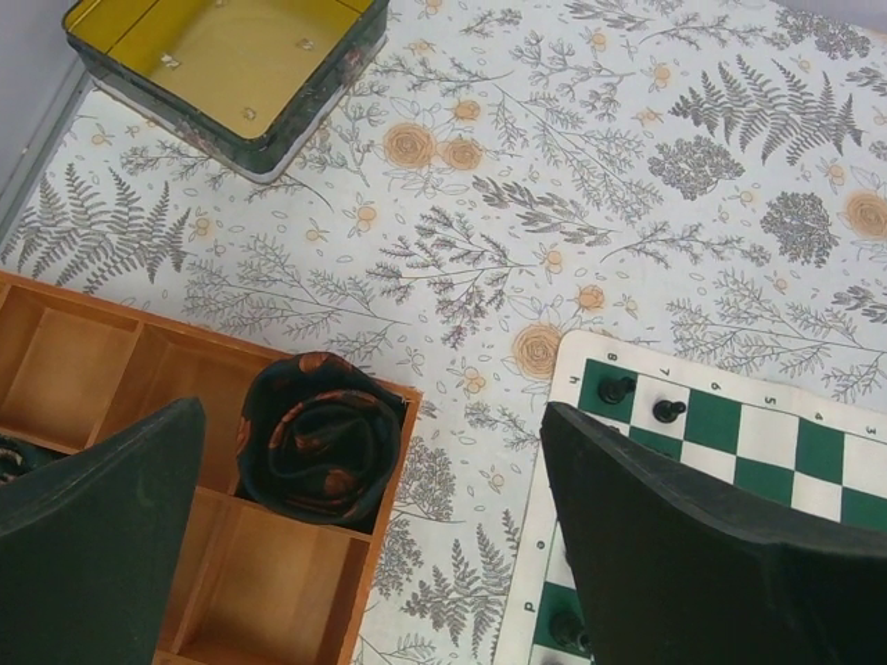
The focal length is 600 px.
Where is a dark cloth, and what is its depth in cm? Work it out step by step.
Position in the image: (322, 416)
Edge pixels: (299, 518), (339, 358)
Size in the image = √((339 - 299)² + (518 - 358)²) = 165 px
Actual size ≈ 8.7 cm
Distance from the camera = focal length × actual size / size in the image = 600 × 8.7 / 165 = 31.6 cm
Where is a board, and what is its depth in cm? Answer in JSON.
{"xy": [832, 457], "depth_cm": 39.8}
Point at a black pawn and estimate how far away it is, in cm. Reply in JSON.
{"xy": [668, 409], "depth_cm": 39.6}
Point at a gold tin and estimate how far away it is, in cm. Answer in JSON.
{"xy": [236, 69], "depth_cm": 45.6}
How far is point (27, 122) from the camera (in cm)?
46.6
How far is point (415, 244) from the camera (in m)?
0.43
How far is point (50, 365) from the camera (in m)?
0.39
